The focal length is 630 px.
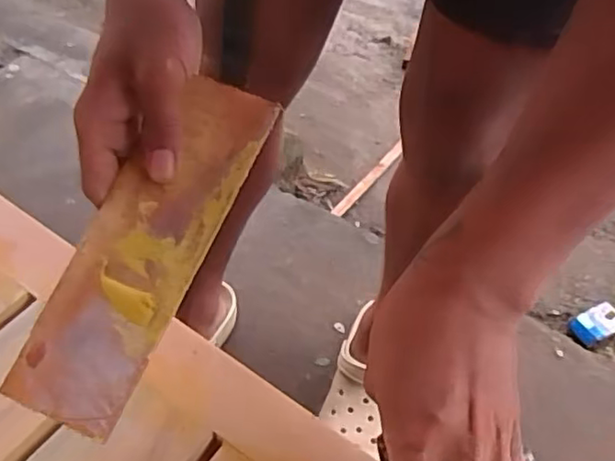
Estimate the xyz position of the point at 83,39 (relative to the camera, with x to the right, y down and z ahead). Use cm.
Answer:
(-47.4, -39.7, 134.8)

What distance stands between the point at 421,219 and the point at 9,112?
0.936m

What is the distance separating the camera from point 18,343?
39.4cm

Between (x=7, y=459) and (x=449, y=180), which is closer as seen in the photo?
(x=7, y=459)

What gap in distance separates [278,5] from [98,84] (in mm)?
225

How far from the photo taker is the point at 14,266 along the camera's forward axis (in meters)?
0.435

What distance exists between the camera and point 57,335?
30.8 centimetres

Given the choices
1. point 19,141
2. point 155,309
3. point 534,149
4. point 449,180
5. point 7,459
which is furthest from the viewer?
point 19,141

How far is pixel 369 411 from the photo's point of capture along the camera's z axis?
0.778m

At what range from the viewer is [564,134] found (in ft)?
0.908

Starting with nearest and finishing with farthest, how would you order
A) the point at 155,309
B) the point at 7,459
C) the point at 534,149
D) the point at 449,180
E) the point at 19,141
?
1. the point at 534,149
2. the point at 155,309
3. the point at 7,459
4. the point at 449,180
5. the point at 19,141

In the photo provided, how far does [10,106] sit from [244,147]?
1.007 meters

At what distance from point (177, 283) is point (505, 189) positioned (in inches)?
6.43

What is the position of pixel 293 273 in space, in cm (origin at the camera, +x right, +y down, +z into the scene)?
(-2.2, 6.7, 94.5)

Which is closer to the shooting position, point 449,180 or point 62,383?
point 62,383

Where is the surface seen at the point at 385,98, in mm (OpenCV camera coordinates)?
(186, -313, 1564)

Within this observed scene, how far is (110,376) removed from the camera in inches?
11.78

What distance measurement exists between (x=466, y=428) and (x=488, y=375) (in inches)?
1.03

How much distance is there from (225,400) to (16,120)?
38.28 inches

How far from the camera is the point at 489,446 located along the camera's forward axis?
0.285 m

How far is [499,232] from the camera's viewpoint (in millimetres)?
278

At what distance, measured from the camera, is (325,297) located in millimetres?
940

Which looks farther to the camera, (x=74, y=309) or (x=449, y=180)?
(x=449, y=180)
